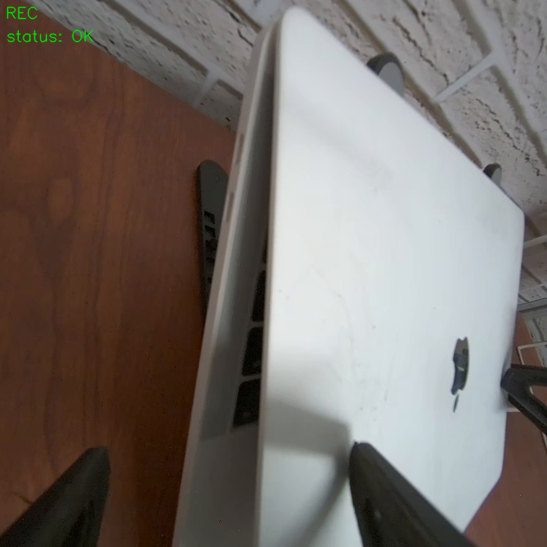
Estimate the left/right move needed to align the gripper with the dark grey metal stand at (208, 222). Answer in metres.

0.017 m left

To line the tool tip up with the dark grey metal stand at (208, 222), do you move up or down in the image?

Up

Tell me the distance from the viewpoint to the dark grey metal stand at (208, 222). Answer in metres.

0.223 m

